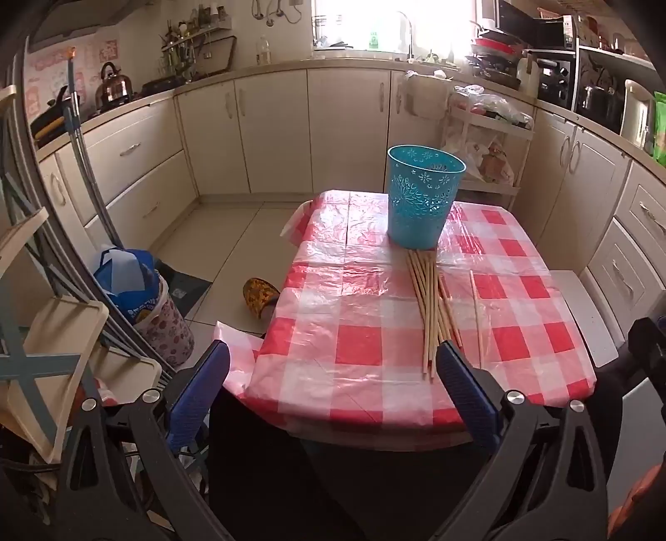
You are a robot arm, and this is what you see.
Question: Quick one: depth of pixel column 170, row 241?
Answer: 122.2 cm

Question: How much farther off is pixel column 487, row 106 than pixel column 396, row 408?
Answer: 53.7 cm

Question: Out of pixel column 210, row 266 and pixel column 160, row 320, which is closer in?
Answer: pixel column 160, row 320

